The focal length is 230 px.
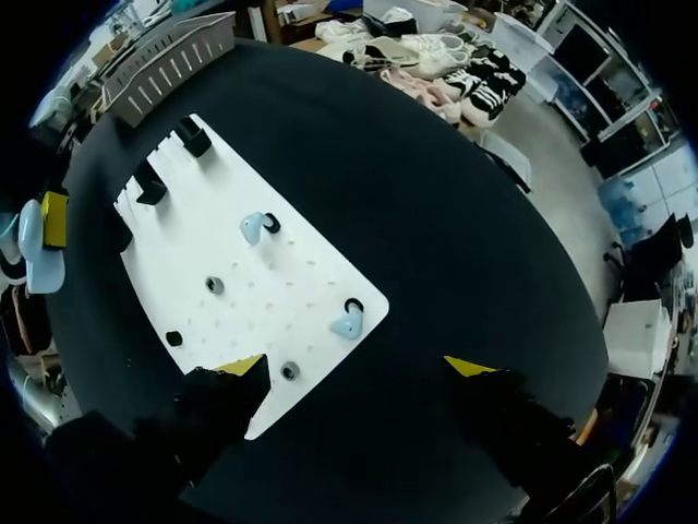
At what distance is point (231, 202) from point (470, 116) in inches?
24.17

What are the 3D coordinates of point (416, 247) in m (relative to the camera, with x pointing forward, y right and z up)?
(0.166, 0.046, 0.020)

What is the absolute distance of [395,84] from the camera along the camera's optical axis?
0.38 meters

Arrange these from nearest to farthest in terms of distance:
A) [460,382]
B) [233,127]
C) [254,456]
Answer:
[460,382] < [254,456] < [233,127]

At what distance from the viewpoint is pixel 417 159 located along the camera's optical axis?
0.583ft

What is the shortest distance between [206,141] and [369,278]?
0.18m

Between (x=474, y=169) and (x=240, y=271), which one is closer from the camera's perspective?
(x=240, y=271)

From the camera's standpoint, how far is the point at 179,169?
0.518ft

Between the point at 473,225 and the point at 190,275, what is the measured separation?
23.4 centimetres

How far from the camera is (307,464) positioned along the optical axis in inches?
5.46

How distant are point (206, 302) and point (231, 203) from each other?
7.9 centimetres

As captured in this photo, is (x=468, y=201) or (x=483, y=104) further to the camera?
(x=483, y=104)

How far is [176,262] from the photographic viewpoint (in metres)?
0.15

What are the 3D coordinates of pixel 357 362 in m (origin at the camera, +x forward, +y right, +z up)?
(0.152, 0.002, -0.062)

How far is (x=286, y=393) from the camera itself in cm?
14.1

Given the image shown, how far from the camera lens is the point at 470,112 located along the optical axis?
43.9cm

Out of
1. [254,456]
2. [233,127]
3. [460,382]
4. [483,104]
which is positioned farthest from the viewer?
[483,104]

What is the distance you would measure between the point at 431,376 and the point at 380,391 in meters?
0.04

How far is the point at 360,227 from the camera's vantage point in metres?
0.17

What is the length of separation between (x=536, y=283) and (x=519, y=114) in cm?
206.8

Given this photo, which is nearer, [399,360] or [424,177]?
[399,360]

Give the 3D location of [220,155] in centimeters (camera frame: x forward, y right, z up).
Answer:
(16.2, -11.9, 10.6)

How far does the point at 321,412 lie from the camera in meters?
0.14
